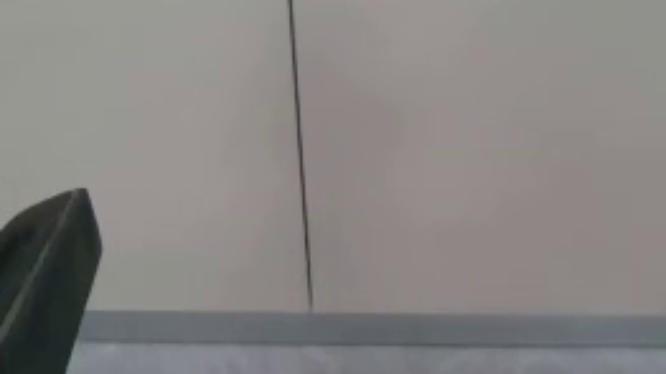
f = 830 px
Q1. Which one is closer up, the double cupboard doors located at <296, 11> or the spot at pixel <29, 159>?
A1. double cupboard doors located at <296, 11>

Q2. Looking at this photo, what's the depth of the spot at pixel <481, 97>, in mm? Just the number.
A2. 686

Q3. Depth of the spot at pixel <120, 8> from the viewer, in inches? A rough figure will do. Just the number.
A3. 25

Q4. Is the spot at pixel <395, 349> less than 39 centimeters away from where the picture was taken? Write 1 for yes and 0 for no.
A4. 0

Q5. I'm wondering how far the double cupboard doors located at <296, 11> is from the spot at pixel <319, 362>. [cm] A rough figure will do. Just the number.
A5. 47

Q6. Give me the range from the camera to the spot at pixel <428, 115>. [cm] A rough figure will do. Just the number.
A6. 70

